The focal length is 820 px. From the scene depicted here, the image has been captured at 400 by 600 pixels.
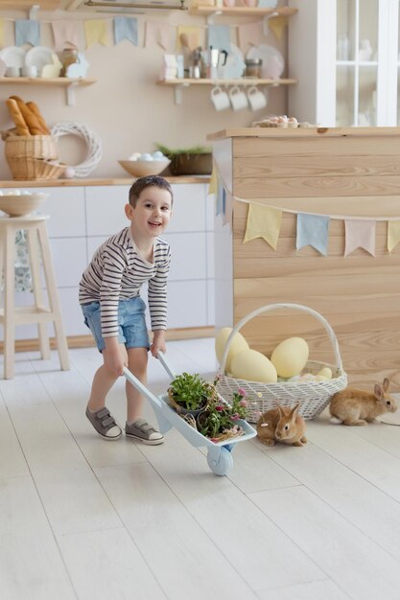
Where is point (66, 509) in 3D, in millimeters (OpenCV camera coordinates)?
(-316, 496, 1947)

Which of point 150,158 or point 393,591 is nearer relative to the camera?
point 393,591

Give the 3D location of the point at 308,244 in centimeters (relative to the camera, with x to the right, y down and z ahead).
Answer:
(38, -19, 285)

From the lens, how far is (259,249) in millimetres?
2830

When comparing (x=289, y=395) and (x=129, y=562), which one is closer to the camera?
(x=129, y=562)

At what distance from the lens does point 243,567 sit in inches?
64.4

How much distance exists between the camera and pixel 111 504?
197 cm

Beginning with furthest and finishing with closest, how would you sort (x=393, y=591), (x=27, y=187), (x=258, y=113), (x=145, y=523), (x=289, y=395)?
(x=258, y=113)
(x=27, y=187)
(x=289, y=395)
(x=145, y=523)
(x=393, y=591)

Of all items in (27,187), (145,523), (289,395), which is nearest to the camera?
(145,523)

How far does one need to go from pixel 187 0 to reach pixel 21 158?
1.15m

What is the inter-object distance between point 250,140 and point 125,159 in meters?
1.72

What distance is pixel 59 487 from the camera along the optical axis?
2.09 meters

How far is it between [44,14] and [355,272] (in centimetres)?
230

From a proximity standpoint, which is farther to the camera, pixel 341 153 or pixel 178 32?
pixel 178 32

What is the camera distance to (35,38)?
4184 millimetres

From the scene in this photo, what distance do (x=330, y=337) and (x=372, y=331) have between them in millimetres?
301

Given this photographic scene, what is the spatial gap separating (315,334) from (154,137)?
196 centimetres

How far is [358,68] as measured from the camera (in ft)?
14.4

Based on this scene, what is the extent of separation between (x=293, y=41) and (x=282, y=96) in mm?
300

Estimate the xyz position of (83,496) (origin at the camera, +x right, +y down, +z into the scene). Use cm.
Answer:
(-29, 48, 203)

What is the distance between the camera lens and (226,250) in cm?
291

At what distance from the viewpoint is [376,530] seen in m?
1.80

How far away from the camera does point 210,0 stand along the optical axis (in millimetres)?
4285
